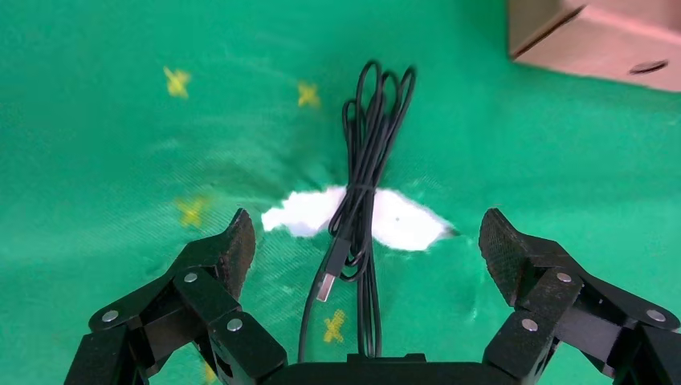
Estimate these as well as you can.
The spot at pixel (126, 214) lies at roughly 0.145 m from the camera.
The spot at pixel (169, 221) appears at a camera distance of 0.147 m.
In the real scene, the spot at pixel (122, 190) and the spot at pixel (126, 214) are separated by 0.010 m, point to point.
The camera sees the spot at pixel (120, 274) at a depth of 0.143 m.
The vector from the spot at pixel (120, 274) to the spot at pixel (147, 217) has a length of 0.025 m.
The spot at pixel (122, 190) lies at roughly 0.145 m from the camera.
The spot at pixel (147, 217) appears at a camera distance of 0.146 m.
